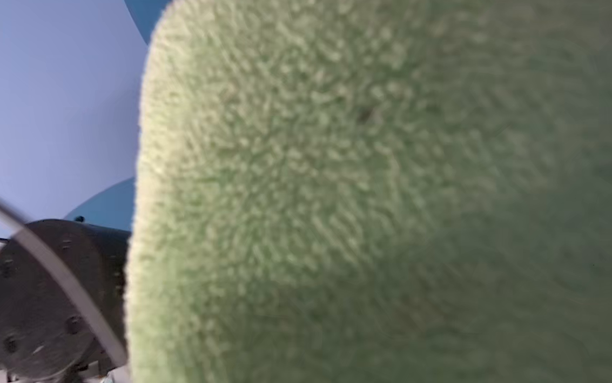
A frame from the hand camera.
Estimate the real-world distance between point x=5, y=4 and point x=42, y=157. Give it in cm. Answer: 24.7
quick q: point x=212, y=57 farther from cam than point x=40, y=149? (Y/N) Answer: N
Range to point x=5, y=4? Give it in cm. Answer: 53.3
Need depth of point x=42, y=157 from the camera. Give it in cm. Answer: 63.0
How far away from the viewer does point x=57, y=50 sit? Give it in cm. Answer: 60.0
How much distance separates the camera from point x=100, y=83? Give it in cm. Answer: 66.1
